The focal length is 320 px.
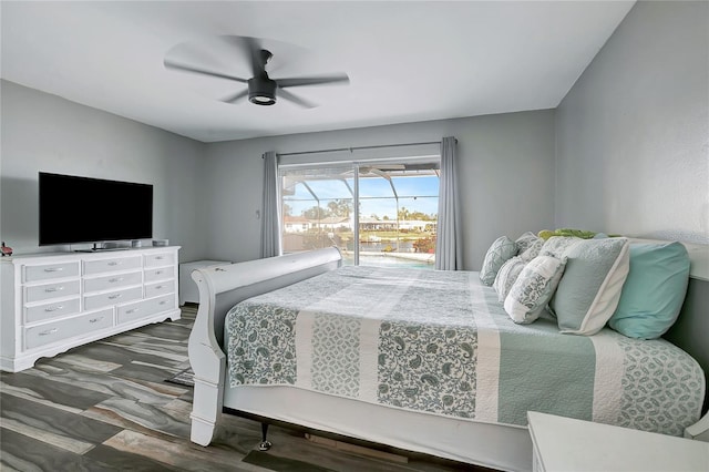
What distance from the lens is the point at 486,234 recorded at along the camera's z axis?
4.08 metres

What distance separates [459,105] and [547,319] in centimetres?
283

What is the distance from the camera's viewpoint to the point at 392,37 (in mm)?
2330

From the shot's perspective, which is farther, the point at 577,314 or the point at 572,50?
the point at 572,50

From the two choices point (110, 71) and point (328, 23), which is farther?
point (110, 71)

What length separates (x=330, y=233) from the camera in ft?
16.3

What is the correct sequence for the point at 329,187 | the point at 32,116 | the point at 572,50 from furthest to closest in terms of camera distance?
the point at 329,187 → the point at 32,116 → the point at 572,50

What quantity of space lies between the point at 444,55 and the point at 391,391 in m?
2.48

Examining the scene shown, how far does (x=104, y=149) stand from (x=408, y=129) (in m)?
3.76

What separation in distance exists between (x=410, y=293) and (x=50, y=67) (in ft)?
11.7

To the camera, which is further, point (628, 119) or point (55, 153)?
point (55, 153)

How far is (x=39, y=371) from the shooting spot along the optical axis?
8.76 ft

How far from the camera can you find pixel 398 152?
4.39 meters

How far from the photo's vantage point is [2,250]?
2846mm

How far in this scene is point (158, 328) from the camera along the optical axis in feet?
12.4

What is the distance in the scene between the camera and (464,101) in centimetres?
356

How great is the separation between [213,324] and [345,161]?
334 centimetres

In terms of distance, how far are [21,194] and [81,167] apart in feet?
2.09

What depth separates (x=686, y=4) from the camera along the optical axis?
1.51 m

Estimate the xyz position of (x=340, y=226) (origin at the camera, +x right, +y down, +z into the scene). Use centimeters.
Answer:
(-21, -14, 490)

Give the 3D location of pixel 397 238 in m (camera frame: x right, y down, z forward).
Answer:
(0.63, 0.04, 4.79)

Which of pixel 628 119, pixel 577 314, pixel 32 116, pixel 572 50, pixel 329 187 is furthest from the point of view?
pixel 329 187

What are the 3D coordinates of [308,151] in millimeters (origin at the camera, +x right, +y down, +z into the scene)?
(-686, -1264, 4820)
